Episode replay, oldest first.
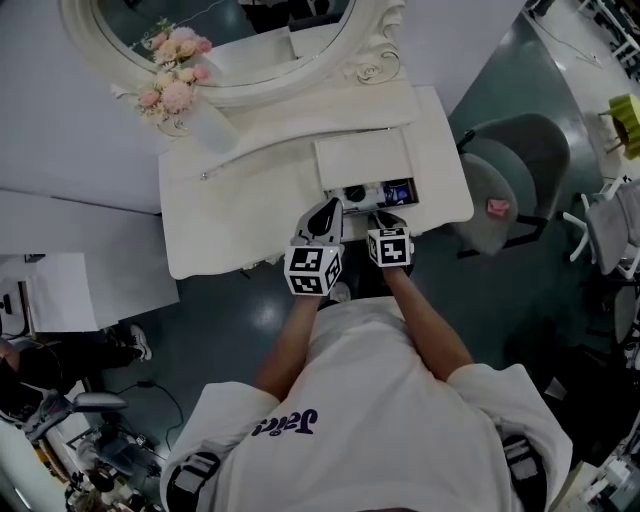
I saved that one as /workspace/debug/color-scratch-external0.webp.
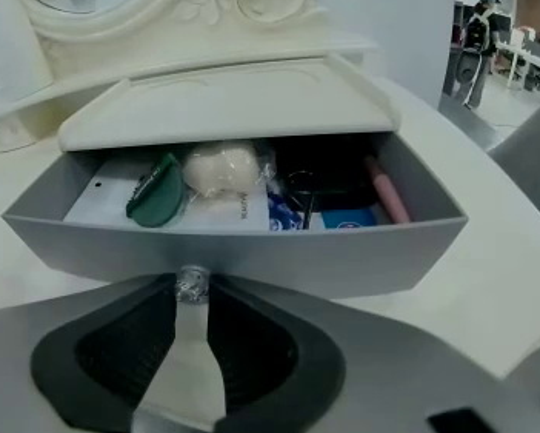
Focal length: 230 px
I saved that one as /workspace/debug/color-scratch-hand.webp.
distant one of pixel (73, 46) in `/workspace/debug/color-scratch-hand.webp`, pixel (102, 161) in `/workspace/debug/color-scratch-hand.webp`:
Pixel (73, 46) in `/workspace/debug/color-scratch-hand.webp`
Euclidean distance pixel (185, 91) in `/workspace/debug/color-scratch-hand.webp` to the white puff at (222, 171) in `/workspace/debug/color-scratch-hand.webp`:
105 mm
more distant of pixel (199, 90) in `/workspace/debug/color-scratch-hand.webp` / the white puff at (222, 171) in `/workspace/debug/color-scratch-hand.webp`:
Pixel (199, 90) in `/workspace/debug/color-scratch-hand.webp`
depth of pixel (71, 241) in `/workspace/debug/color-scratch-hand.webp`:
96 mm
